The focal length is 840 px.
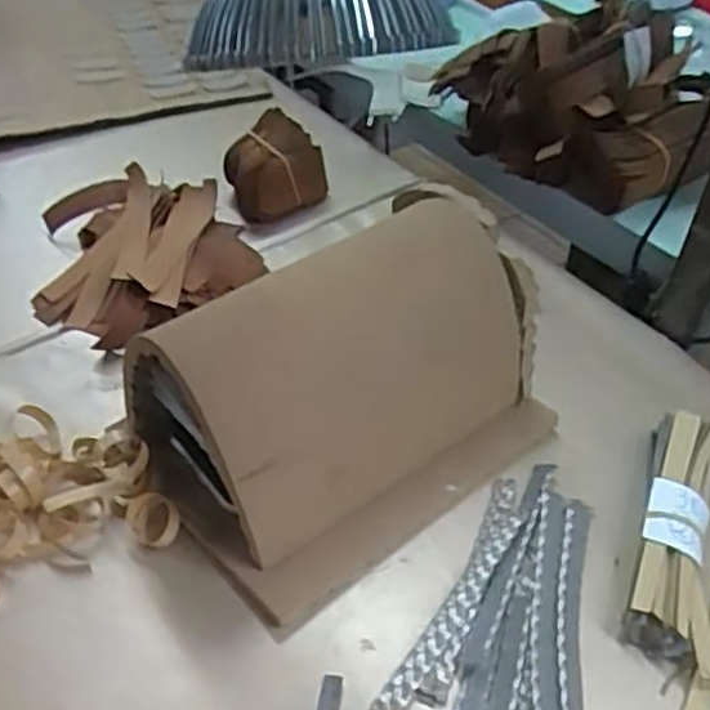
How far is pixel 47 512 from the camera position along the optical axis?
0.42 metres

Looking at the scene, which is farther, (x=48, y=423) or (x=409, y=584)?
(x=48, y=423)

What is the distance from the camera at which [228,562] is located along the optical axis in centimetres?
41.2

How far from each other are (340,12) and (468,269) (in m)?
0.20

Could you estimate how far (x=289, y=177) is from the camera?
0.62m

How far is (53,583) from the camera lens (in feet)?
1.35

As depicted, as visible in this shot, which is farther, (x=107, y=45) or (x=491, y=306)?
(x=107, y=45)

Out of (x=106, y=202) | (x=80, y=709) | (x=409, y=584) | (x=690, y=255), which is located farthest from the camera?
(x=106, y=202)

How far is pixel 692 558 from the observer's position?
41.0 cm

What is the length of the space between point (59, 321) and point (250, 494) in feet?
0.79

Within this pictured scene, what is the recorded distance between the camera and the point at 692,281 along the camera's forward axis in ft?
1.71

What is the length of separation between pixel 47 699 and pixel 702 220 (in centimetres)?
42.6

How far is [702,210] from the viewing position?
485 millimetres

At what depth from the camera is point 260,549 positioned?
39.9 centimetres

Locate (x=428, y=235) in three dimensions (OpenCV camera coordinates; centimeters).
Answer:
(3.8, -6.2, 44.0)

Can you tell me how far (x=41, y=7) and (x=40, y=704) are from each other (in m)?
0.84

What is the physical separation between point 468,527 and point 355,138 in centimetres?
39.6

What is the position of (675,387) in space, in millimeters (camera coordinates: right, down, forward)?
(203, 21, 532)

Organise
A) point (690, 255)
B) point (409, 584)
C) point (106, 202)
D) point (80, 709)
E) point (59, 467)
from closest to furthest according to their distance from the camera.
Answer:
point (80, 709) → point (409, 584) → point (59, 467) → point (690, 255) → point (106, 202)

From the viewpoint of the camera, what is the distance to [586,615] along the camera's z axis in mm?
402

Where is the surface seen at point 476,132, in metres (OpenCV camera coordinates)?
(0.088, -0.161, 0.617)

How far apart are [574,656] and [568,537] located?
66mm

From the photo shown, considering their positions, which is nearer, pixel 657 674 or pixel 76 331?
pixel 657 674
